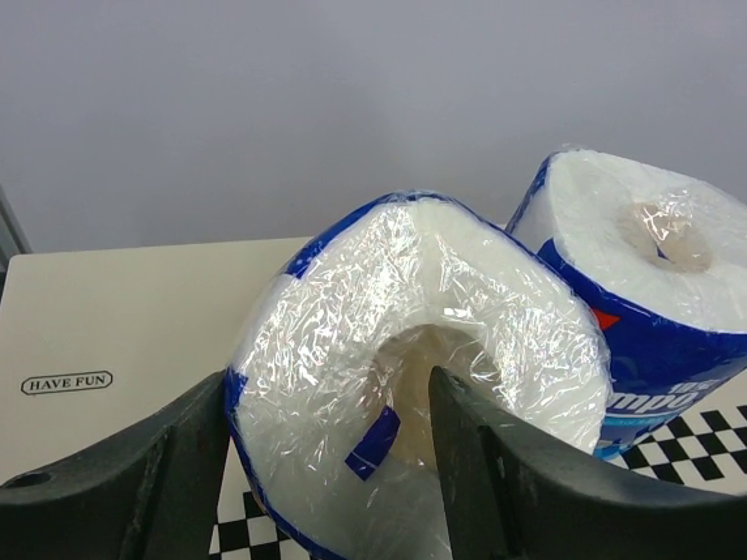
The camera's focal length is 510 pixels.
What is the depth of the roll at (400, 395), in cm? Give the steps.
Actual size ~ 10.0 cm
Endpoints: (276, 520), (536, 260)
Size in the image = sqrt((536 - 276)**2 + (520 - 260)**2) = 368 px
Depth = focal length * actual size / size in the image = 510 * 10.0 / 368 = 13.9 cm
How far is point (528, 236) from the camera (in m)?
0.209
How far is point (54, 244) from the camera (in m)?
0.559
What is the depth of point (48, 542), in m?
0.055
